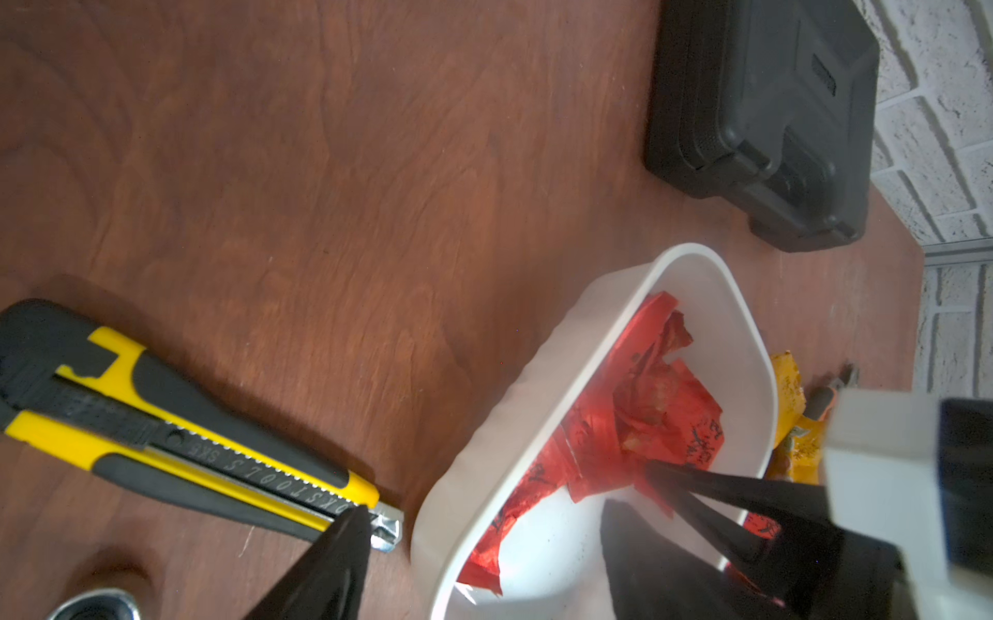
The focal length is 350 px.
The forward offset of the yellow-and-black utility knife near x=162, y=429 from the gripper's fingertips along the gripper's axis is 1.3 inches.
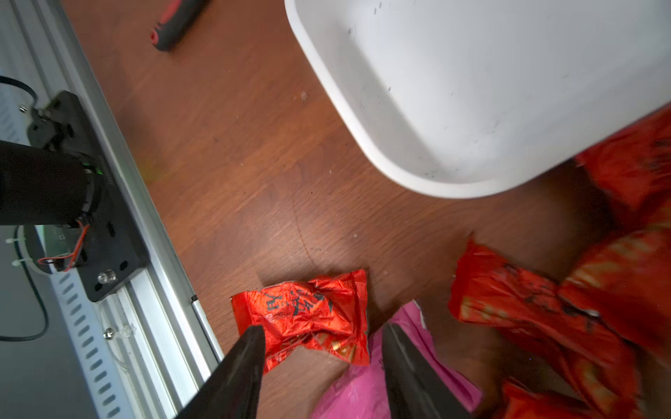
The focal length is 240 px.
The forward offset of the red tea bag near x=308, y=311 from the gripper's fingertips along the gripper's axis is 1.8 inches.
